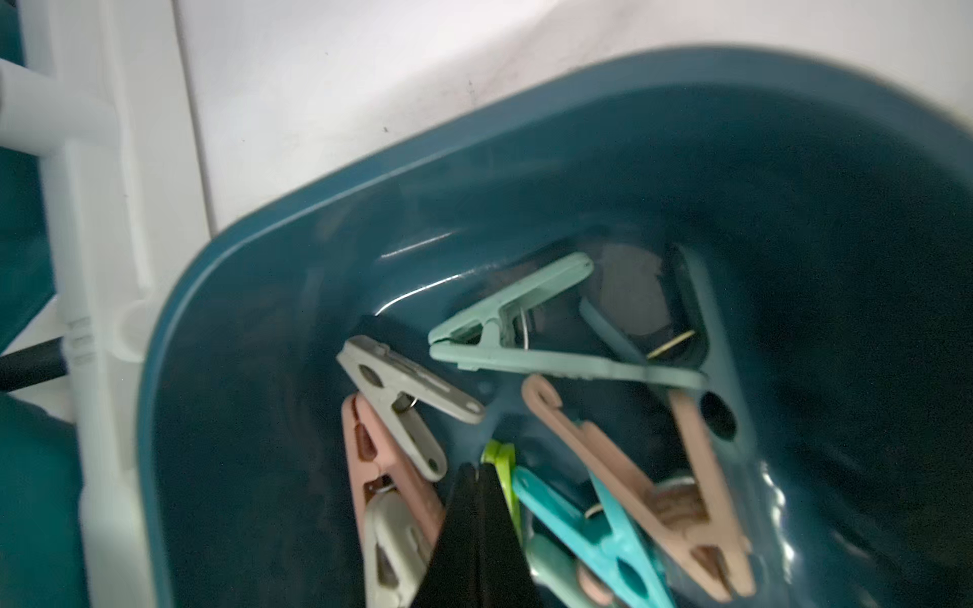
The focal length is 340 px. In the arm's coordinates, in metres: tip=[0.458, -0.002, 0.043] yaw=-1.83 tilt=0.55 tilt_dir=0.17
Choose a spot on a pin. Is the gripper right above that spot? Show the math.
Pin: pixel (376, 459)
Going straight down, the gripper lands at: (493, 453)
Offset right in the image: about -0.039 m
Offset up in the image: about -0.003 m
Image right, in the arm's axes = (cos(yaw), sin(yaw)) = (cos(-1.83), sin(-1.83)) = (-0.256, -0.967)
Image up, in the arm's axes = (-sin(yaw), cos(yaw)) = (0.967, -0.256)
Move = offset right * image right + offset up * image up = -0.039 * (-0.256, -0.967) + (-0.003) * (0.967, -0.256) = (0.007, 0.038) m
Goal = tip + move = (0.458, -0.002) + (0.007, 0.038) = (0.465, 0.036) m
Length of the move = sqrt(0.007^2 + 0.038^2) = 0.039 m
Lined up (within 0.02 m)? 0.039 >= 0.02, so no
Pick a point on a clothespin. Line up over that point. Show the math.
Clothespin: pixel (393, 381)
Going straight down, the gripper lands at: (493, 453)
Offset right in the image: about -0.034 m
Offset up in the image: about 0.022 m
Image right, in the arm's axes = (cos(yaw), sin(yaw)) = (cos(-1.83), sin(-1.83)) = (-0.256, -0.967)
Image up, in the arm's axes = (-sin(yaw), cos(yaw)) = (0.967, -0.256)
Move = offset right * image right + offset up * image up = -0.034 * (-0.256, -0.967) + 0.022 * (0.967, -0.256) = (0.030, 0.027) m
Goal = tip + move = (0.458, -0.002) + (0.030, 0.027) = (0.488, 0.025) m
Length of the move = sqrt(0.030^2 + 0.027^2) = 0.040 m
Lined up before moving (within 0.02 m)? 0.040 >= 0.02, so no
